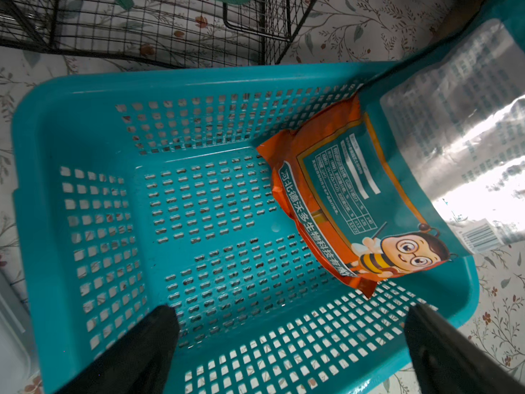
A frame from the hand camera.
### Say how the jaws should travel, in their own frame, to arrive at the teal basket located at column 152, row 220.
left: 14.0 cm / down: 6.2 cm / forward: 14.3 cm

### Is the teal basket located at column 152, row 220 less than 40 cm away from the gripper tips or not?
yes

